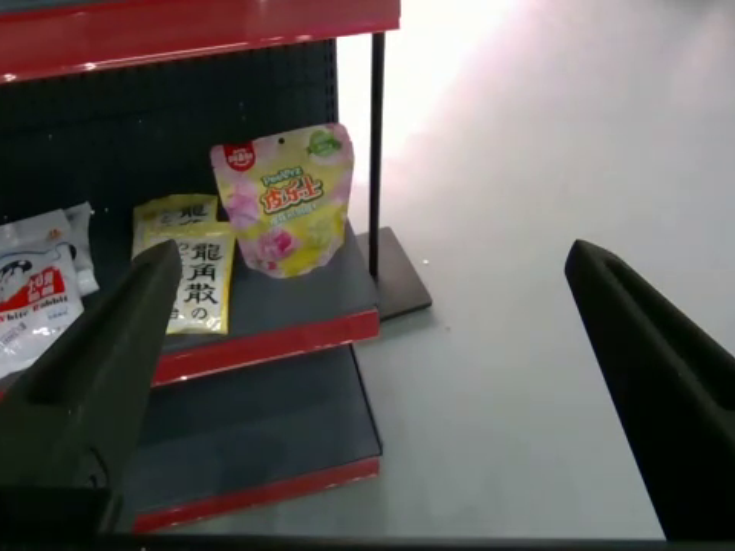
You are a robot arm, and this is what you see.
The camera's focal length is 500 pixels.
### Farther one, pixel (307, 436) or pixel (539, 140)?
A. pixel (307, 436)
B. pixel (539, 140)
B

### Find the distance between pixel (362, 447) and the camera.
A. 0.23 meters
B. 0.60 meters
C. 0.37 meters
D. 0.98 meters
D

### Need to know the nearer one: pixel (447, 262) or pixel (225, 312).
A. pixel (225, 312)
B. pixel (447, 262)
A

### Which is farther out, pixel (421, 348) or pixel (515, 170)?
A. pixel (421, 348)
B. pixel (515, 170)
B

### What's the length of the vector from pixel (539, 140) to pixel (515, 170)?
A. 0.19 meters
B. 0.09 meters
C. 0.41 meters
D. 0.04 meters
A

